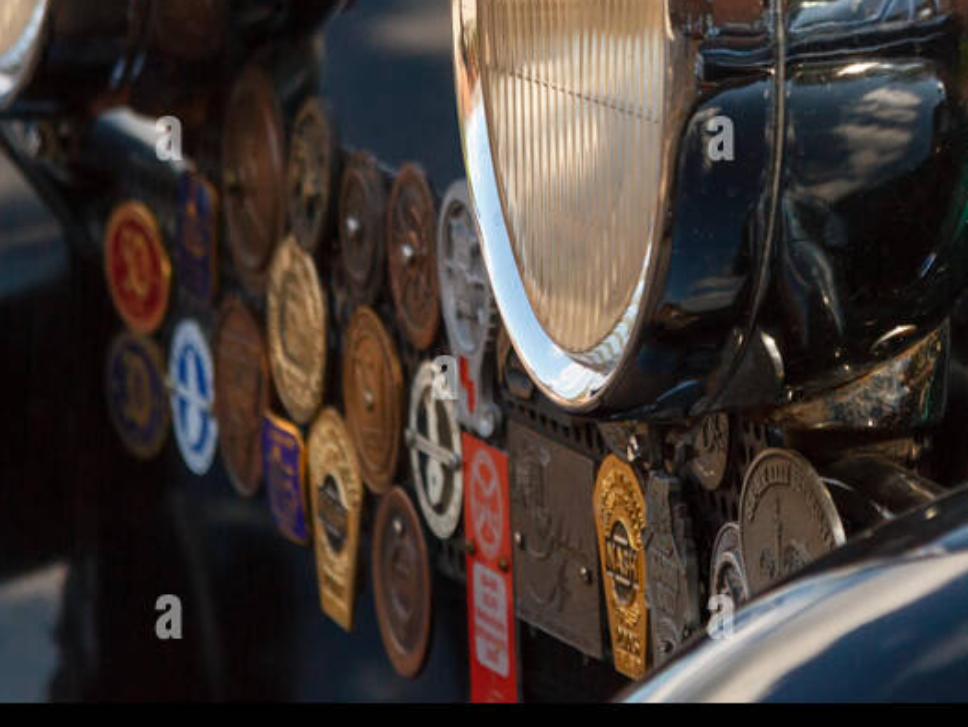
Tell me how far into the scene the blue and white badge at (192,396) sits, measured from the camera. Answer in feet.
5.3 feet
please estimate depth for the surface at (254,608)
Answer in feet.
5.2 feet
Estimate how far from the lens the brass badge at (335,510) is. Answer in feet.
5.1 feet
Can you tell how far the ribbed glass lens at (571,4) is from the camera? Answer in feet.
3.9 feet
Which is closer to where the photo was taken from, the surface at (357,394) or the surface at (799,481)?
The surface at (799,481)
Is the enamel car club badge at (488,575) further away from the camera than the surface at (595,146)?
Yes
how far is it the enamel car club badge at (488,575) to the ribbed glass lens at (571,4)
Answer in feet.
1.1 feet
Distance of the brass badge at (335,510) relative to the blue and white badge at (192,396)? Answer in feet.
0.3 feet
